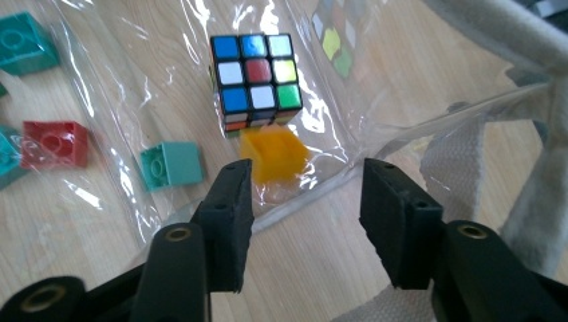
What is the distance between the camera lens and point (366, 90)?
280 mm

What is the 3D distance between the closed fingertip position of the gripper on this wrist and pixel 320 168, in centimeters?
14.6

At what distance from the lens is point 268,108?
0.195 m

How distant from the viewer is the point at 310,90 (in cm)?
26.5

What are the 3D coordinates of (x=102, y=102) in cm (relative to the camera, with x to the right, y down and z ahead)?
(-14.2, -4.6, 22.7)

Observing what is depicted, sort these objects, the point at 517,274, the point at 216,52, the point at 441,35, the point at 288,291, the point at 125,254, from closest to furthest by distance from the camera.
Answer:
1. the point at 517,274
2. the point at 216,52
3. the point at 125,254
4. the point at 288,291
5. the point at 441,35

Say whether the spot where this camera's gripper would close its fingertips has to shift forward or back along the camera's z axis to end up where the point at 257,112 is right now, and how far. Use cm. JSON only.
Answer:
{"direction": "forward", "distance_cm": 8.3}

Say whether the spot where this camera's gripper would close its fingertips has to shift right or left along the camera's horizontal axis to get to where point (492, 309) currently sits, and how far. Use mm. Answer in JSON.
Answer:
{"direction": "right", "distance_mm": 25}

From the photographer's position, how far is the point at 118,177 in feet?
0.730

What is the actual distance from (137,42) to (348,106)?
0.624 ft

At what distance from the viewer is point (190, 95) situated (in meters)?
0.242

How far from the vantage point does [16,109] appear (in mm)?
213

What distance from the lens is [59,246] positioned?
209 millimetres

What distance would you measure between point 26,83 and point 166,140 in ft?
0.356

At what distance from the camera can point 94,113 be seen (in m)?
0.224

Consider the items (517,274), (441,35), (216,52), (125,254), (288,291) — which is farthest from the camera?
(441,35)

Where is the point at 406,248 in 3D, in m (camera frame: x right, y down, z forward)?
(0.030, 0.022, 0.071)

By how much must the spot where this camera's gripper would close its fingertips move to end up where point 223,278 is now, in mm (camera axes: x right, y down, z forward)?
(-24, 23, -39)

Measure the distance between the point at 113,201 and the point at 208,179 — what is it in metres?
0.072

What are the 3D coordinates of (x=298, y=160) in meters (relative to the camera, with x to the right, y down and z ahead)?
(0.011, -0.001, 0.230)

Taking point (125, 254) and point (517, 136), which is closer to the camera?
point (125, 254)

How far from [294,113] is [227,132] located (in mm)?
56

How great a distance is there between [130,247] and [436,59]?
1.096ft

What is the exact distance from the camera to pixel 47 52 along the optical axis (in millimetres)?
205

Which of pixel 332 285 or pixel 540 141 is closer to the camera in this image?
pixel 332 285

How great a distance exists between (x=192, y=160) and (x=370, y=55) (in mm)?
196

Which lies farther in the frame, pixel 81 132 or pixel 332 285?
pixel 332 285
